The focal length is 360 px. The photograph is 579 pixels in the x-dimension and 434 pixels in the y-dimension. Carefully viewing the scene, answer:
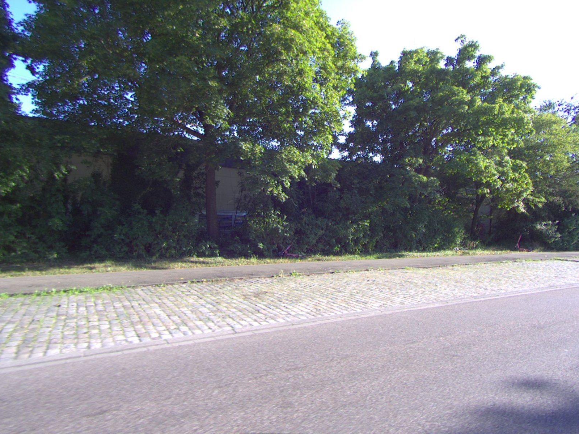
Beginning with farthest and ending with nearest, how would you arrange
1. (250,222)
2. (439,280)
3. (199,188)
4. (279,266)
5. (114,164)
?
(199,188) > (114,164) > (250,222) > (279,266) > (439,280)

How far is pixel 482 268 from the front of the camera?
44.4 ft

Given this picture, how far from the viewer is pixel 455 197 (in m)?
28.6

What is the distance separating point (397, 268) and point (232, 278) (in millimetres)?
6165

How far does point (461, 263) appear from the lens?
1530cm

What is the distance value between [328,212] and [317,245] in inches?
86.1

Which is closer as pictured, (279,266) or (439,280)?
(439,280)

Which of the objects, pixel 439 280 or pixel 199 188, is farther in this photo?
pixel 199 188

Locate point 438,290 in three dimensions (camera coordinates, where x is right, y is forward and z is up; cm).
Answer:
(366, 895, -175)

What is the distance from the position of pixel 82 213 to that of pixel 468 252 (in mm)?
18965

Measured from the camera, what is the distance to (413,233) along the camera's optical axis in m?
20.0

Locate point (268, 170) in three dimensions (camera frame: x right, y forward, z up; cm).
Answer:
(-73, 1235, 154)

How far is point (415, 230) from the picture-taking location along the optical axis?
20.0 m

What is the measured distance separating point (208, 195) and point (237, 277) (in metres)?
6.96

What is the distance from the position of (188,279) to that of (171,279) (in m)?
0.45

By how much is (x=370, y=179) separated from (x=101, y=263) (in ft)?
43.9

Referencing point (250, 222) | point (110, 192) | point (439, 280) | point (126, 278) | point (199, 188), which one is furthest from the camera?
point (199, 188)

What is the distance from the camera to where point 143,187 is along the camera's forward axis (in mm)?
17634

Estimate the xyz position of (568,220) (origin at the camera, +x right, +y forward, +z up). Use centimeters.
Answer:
(2049, 2721, -22)

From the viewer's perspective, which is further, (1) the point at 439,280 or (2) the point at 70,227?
(2) the point at 70,227

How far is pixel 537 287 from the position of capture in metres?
9.79

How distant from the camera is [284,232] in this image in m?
14.9

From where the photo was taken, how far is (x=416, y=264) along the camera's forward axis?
47.1 ft
